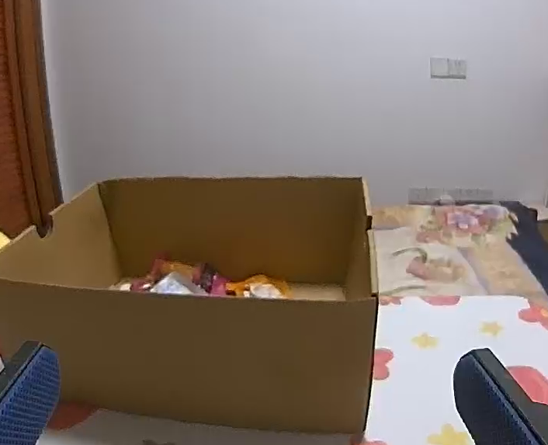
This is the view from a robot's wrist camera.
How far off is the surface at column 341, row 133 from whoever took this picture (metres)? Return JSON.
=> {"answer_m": 2.150}
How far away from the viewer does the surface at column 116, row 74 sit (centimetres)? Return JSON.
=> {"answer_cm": 216.3}
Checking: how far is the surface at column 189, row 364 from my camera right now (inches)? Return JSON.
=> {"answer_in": 12.4}
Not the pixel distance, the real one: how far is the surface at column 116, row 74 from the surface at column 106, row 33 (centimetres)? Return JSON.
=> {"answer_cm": 21.8}
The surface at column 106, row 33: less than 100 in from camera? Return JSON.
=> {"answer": true}
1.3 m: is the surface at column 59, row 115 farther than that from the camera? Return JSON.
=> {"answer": true}
